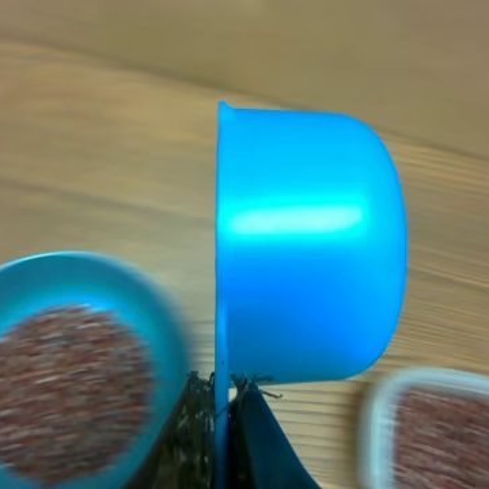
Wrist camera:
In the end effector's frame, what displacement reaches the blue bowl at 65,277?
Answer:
It's 11.9 cm left, 8.1 cm down and 20.0 cm forward in the gripper's frame.
